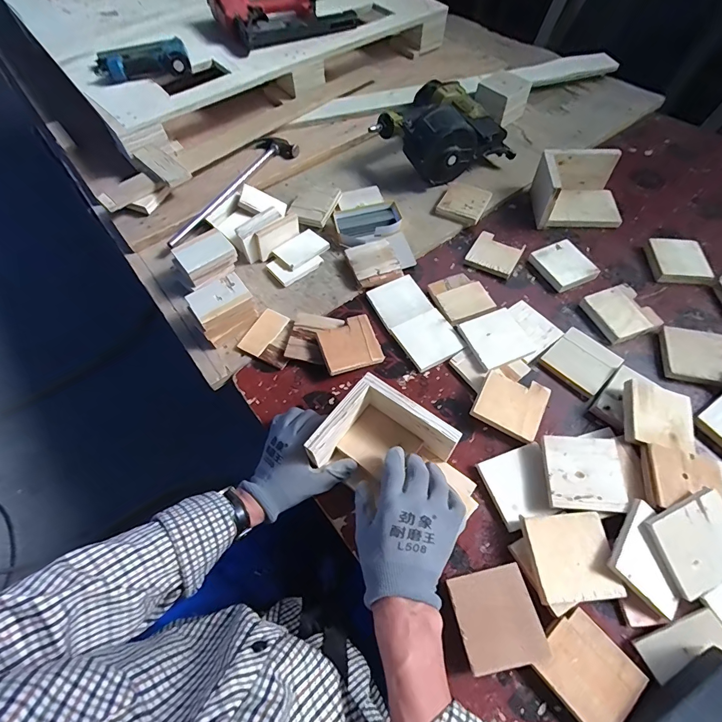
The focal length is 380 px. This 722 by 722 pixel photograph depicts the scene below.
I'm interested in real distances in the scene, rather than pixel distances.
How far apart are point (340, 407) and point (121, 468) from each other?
108.8 cm

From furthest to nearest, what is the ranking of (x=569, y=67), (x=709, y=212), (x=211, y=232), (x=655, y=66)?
(x=655, y=66) → (x=569, y=67) → (x=709, y=212) → (x=211, y=232)

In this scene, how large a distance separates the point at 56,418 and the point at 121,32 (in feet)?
3.403

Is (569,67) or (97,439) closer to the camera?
(569,67)

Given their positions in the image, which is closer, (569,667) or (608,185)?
(569,667)

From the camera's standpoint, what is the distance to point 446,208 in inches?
30.23

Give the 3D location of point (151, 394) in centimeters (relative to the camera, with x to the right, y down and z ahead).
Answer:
(-68.9, 10.9, 126.9)

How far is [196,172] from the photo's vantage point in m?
0.778

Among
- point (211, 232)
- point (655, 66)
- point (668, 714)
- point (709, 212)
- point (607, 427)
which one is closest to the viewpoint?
point (668, 714)

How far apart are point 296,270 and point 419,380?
304mm

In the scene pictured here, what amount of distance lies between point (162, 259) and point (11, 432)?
2.919 ft

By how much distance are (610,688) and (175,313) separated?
2.496 feet

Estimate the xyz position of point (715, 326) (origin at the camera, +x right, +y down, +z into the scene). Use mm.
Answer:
(574, -56, 623)

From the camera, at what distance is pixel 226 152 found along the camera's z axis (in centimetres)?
80.6

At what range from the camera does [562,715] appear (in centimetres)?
40.0

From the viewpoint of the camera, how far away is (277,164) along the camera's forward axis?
2.752 ft

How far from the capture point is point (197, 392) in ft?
4.408

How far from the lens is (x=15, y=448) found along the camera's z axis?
1122 millimetres

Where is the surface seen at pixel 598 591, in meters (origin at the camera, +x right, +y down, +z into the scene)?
(0.264, 0.257, 0.429)

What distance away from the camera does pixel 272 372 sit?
2.000 feet

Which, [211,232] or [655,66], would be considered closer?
[211,232]

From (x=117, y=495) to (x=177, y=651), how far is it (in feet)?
3.567

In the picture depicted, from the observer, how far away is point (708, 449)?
534 millimetres
